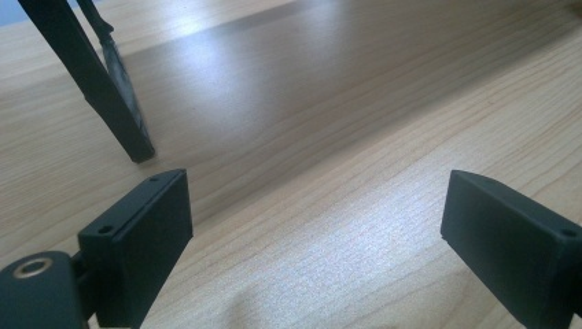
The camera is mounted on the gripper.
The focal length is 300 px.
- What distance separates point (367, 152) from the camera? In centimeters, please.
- ~17.0cm
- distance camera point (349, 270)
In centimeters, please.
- ~12.7cm
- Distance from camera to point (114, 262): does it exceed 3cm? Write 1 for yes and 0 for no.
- 1
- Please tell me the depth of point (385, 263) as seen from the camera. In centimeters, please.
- ~12.7cm
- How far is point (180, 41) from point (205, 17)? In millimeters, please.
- ~57mm
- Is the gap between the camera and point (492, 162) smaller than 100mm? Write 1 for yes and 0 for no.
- 0
